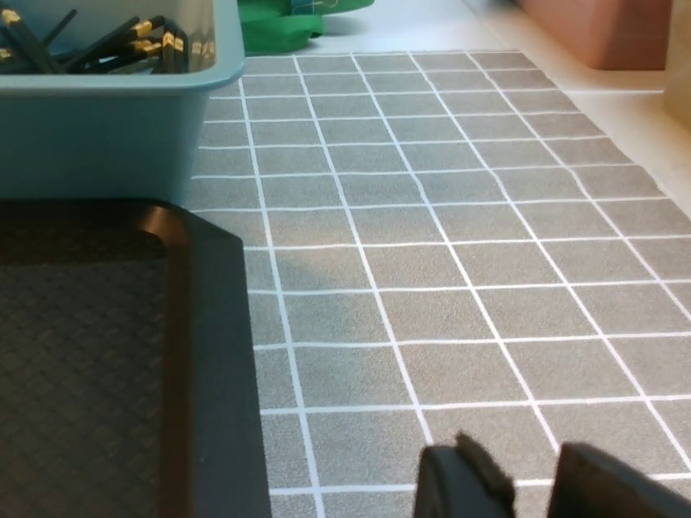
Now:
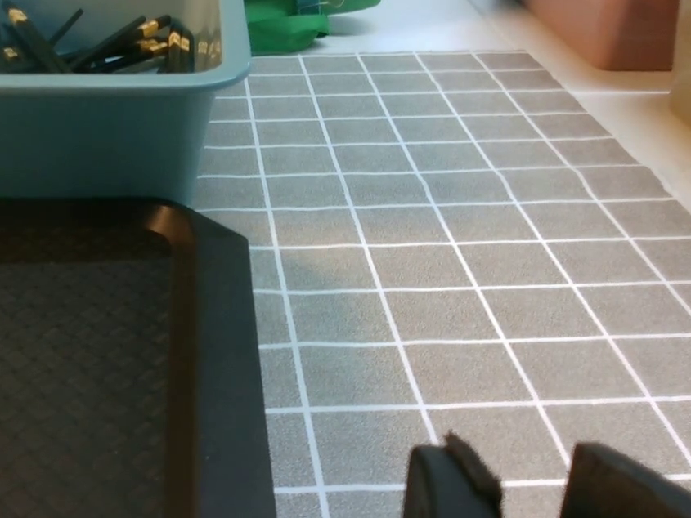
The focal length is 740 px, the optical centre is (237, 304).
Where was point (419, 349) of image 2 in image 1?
[414, 349]
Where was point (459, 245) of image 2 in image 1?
[454, 245]
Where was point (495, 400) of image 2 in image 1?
[491, 400]
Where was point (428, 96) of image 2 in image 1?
[422, 96]
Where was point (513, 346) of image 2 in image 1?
[508, 346]
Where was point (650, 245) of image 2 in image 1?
[644, 244]
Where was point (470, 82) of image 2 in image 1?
[464, 81]
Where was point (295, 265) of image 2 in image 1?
[290, 265]
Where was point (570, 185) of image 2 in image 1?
[564, 184]
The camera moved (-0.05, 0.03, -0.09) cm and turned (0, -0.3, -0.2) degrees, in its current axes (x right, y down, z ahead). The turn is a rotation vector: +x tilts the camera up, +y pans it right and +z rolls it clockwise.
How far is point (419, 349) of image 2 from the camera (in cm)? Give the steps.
Match in image 1: (414, 349)
Lens distortion: small
Corrected for the turn = (414, 349) rotated by (0, 0.3, 0.2) degrees = (418, 350)
Parallax in x = 418 - 419 = -1 px, too small to triangulate
Estimated depth: about 35.7 cm
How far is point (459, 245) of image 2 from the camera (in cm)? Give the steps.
Match in image 1: (454, 245)
Lens distortion: small
Corrected for the turn = (454, 245) rotated by (0, 0.3, 0.2) degrees = (458, 246)
Parallax in x = 458 - 459 = -1 px, too small to triangulate
Estimated depth: about 42.6 cm
